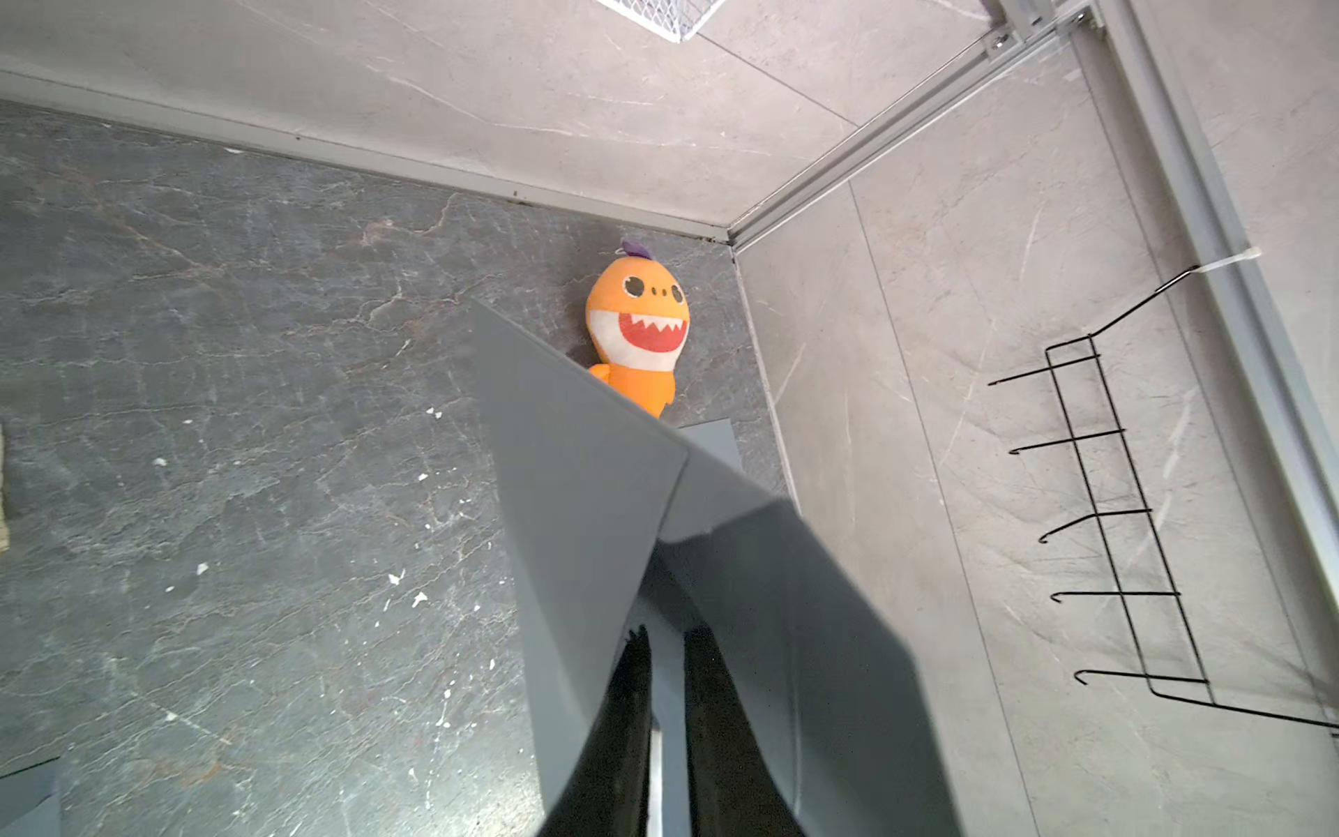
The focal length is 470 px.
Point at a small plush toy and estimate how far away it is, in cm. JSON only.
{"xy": [634, 306], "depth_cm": 47.9}
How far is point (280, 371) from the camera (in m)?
0.349
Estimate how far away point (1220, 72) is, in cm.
41.4
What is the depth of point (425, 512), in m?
0.388
